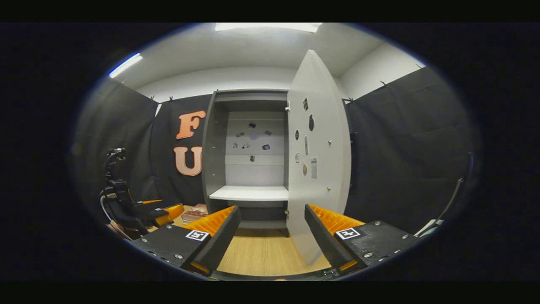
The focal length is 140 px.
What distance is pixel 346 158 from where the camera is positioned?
0.17 m

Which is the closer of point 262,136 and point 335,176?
point 335,176

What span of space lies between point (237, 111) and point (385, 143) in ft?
4.00

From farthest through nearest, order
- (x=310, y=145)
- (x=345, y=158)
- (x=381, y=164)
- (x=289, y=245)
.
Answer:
(x=381, y=164), (x=289, y=245), (x=310, y=145), (x=345, y=158)

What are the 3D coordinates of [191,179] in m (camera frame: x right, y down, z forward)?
(-0.675, 0.231, 0.976)

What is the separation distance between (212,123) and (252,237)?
0.74m

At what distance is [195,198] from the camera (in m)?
0.98

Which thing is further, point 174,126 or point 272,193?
point 174,126

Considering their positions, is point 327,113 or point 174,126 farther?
point 174,126

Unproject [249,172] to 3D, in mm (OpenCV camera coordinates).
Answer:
(-137, 126, 868)

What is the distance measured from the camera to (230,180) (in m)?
0.85

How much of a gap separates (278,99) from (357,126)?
93.5 cm

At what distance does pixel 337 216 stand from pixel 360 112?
1.39 meters

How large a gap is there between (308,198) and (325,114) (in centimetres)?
23.0

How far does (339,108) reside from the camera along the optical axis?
185mm

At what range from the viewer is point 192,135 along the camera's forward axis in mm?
973

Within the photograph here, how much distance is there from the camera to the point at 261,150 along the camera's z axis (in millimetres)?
890

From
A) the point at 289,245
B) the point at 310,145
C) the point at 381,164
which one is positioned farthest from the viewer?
the point at 381,164

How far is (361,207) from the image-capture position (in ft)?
3.08

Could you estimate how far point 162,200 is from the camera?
0.90m

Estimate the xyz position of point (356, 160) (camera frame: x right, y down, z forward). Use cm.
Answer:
(82.2, 5.0, 109.6)

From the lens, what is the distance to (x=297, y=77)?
399 mm

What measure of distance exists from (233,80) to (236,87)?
0.16 metres
